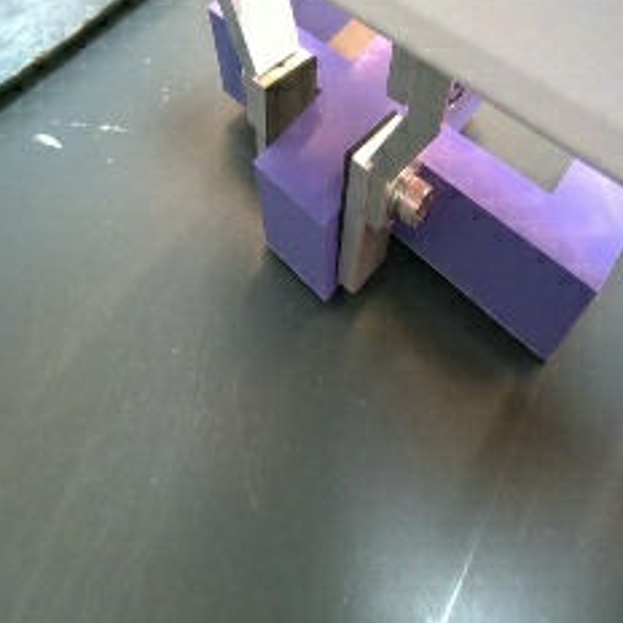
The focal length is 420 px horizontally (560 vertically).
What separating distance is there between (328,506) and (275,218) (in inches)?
2.83

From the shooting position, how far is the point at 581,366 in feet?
0.442

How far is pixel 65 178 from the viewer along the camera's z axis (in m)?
0.184

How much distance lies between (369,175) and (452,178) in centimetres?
3.2

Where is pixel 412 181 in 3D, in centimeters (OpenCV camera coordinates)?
(2.8, -2.7, 11.9)

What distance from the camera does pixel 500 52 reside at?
0.063 m

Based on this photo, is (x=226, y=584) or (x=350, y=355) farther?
(x=350, y=355)

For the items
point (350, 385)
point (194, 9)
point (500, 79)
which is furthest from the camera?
point (194, 9)

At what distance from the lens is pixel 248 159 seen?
7.24 inches

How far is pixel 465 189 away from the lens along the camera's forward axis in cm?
12.8

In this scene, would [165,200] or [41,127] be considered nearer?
[165,200]

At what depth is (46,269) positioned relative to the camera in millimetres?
160

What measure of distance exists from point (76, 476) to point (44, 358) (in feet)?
0.127

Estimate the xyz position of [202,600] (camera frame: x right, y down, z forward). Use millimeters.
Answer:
(-28, 57, 108)

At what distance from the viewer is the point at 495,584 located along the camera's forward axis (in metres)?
0.109

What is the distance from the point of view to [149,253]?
0.162 metres

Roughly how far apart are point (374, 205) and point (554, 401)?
71 mm

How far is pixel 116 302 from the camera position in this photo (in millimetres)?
152

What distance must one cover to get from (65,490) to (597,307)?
176 mm

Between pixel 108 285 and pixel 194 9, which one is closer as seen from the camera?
pixel 108 285

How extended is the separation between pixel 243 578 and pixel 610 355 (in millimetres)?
123

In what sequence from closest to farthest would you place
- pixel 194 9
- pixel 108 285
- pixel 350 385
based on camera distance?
pixel 350 385 < pixel 108 285 < pixel 194 9

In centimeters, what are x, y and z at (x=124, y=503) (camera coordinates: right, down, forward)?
(-5.4, 4.2, 12.0)
